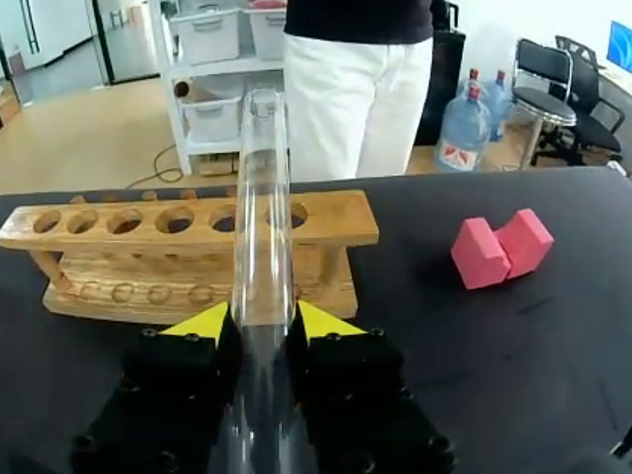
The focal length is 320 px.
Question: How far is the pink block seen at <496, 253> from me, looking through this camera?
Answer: 21.2 cm.

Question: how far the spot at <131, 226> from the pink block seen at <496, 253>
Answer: 24.5 cm.

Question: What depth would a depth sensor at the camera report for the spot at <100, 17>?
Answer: 206.6 cm.

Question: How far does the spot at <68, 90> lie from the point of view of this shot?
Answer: 256.2 cm.

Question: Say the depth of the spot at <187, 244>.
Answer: 15.0 cm.

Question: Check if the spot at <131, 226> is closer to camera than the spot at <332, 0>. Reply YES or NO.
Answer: YES.

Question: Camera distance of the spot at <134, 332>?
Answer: 19.5 cm.

